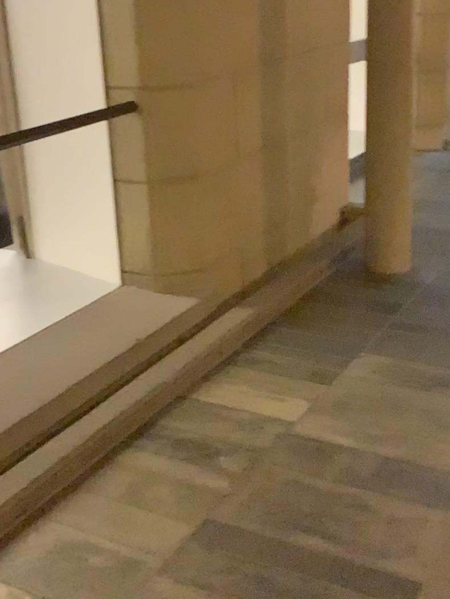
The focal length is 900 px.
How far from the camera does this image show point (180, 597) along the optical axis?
86.0 inches

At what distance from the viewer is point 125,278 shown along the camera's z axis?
3.86m

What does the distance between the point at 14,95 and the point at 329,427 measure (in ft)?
7.12

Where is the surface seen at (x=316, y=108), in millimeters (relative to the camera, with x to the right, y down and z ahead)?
(457, -953, 4453)

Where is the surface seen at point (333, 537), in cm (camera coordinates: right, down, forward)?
(28, 62, 238)

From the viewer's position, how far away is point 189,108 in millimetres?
3627

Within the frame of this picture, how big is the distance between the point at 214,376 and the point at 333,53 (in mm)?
2020

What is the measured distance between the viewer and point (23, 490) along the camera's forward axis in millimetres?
2505

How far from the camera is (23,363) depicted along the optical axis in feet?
10.4

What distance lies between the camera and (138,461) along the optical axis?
2767mm

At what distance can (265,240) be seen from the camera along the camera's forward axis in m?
4.28

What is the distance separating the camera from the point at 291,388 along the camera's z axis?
3.18 m

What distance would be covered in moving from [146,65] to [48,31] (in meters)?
0.64

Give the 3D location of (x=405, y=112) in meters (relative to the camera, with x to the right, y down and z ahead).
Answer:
(0.83, -0.86, 4.10)

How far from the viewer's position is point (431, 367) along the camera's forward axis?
3286 mm
